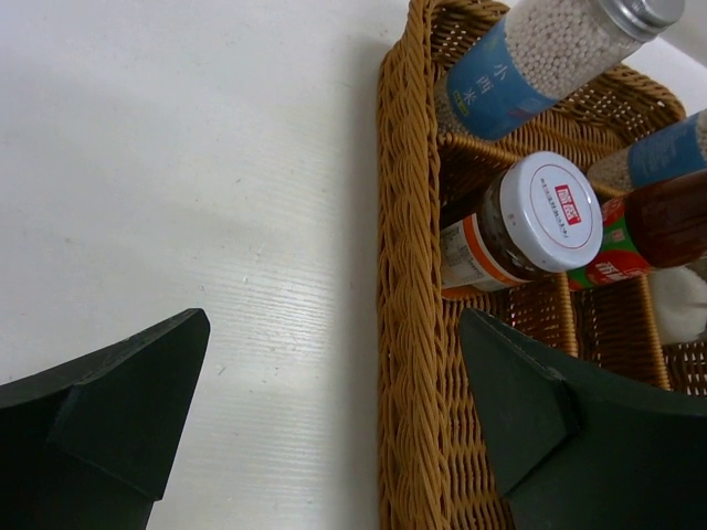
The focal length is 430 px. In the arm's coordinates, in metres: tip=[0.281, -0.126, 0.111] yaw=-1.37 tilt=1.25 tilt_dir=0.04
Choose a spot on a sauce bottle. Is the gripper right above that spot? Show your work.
Sauce bottle: pixel (656, 223)
Where the gripper would land: (257, 355)
Gap right in the picture ≈ 0.194 m
Gap up in the picture ≈ 0.071 m
Picture right, in the arm's axes = (cos(yaw), sin(yaw)) = (cos(-1.37), sin(-1.37)) = (0.199, -0.980)
Picture up, in the arm's axes = (-sin(yaw), cos(yaw)) = (0.980, 0.199)
Move = gap right · picture right + gap up · picture up = 0.194 · (0.199, -0.980) + 0.071 · (0.980, 0.199) = (0.108, -0.176) m
Goal = tip + move = (0.281, -0.126) + (0.108, -0.176) = (0.389, -0.302) m
Distance to move = √(0.108² + (-0.176)²) = 0.206 m
Lined up (within 0.02 m)? 0.206 ≥ 0.02, so no
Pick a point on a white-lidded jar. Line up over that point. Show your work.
White-lidded jar: pixel (534, 226)
Where the gripper would land: (257, 355)
Gap right in the picture ≈ 0.099 m
Gap up in the picture ≈ 0.051 m
Picture right, in the arm's axes = (cos(yaw), sin(yaw)) = (cos(-1.37), sin(-1.37)) = (0.199, -0.980)
Picture up, in the arm's axes = (-sin(yaw), cos(yaw)) = (0.980, 0.199)
Move = gap right · picture right + gap up · picture up = 0.099 · (0.199, -0.980) + 0.051 · (0.980, 0.199) = (0.070, -0.087) m
Goal = tip + move = (0.281, -0.126) + (0.070, -0.087) = (0.351, -0.213) m
Distance to move = √(0.070² + (-0.087)²) = 0.112 m
Lined up before moving (within 0.02 m)? 0.112 ≥ 0.02, so no
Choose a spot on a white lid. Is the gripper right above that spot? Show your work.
White lid: pixel (550, 210)
Where the gripper would land: (257, 355)
Gap right in the picture ≈ 0.112 m
Gap up in the picture ≈ 0.063 m
Picture right, in the arm's axes = (cos(yaw), sin(yaw)) = (cos(-1.37), sin(-1.37)) = (0.199, -0.980)
Picture up, in the arm's axes = (-sin(yaw), cos(yaw)) = (0.980, 0.199)
Move = gap right · picture right + gap up · picture up = 0.112 · (0.199, -0.980) + 0.063 · (0.980, 0.199) = (0.084, -0.097) m
Goal = tip + move = (0.281, -0.126) + (0.084, -0.097) = (0.365, -0.223) m
Distance to move = √(0.084² + (-0.097)²) = 0.128 m
Lined up (within 0.02 m)? 0.128 ≥ 0.02, so no
